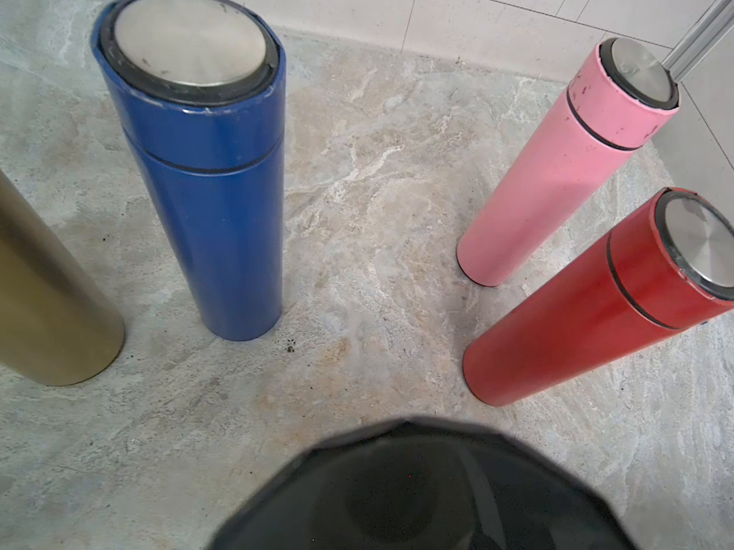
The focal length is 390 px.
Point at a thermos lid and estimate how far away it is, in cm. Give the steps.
Position in the image: (634, 67)
Edge pixels: (604, 42), (676, 105)
Size in the image = sqrt((676 - 604)^2 + (105 - 42)^2) = 96 px
Physical size ≈ 5.7 cm
Depth = focal length * physical size / size in the image = 390 * 5.7 / 96 = 23.2 cm
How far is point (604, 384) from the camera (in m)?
0.405
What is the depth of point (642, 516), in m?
0.357
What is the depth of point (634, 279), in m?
0.191
